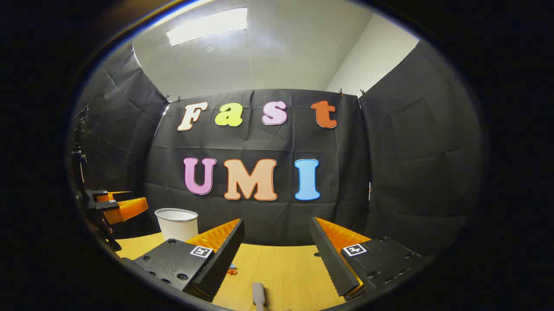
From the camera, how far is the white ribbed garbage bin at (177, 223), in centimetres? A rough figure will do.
Roughly 40 cm from the viewpoint.
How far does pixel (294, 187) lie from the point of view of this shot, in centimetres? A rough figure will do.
I'd say 65 cm.
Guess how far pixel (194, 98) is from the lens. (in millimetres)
Close to 765 mm.
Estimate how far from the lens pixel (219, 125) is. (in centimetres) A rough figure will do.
About 72 cm.
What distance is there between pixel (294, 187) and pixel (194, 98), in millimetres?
About 933 mm, straight-line.
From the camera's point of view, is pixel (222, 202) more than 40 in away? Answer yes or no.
No
